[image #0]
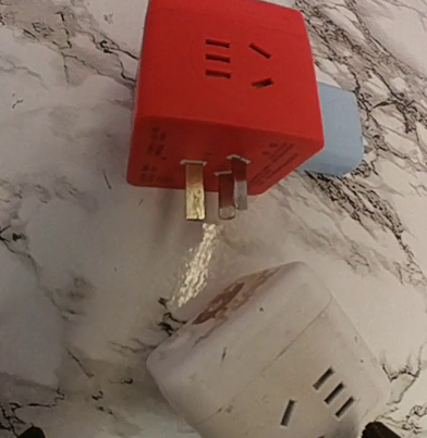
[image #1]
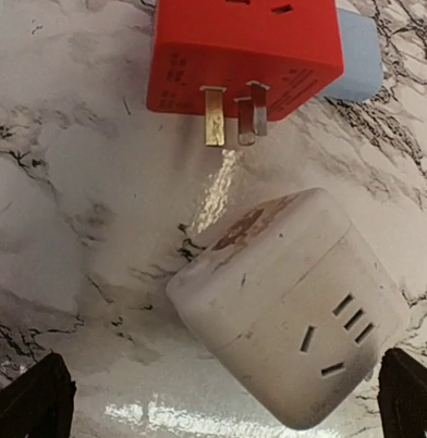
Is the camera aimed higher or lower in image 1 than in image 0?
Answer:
Lower.
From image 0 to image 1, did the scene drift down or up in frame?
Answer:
Up.
